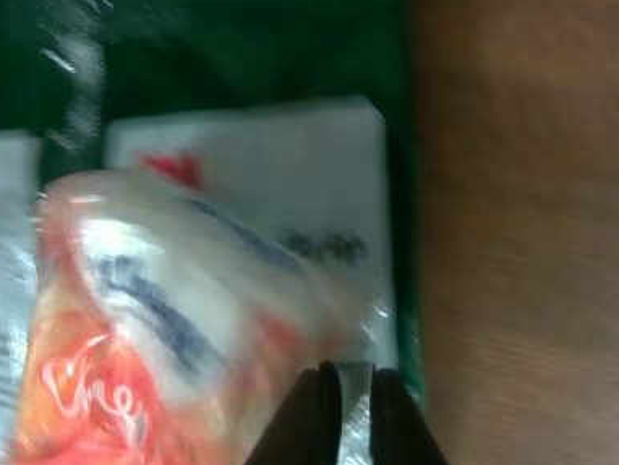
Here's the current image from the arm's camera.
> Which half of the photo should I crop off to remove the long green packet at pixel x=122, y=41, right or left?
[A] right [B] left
B
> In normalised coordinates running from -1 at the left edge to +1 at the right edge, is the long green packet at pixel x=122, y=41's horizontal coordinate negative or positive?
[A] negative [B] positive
A
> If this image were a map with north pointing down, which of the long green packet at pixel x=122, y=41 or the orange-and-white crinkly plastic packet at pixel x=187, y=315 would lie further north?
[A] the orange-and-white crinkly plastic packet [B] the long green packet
A
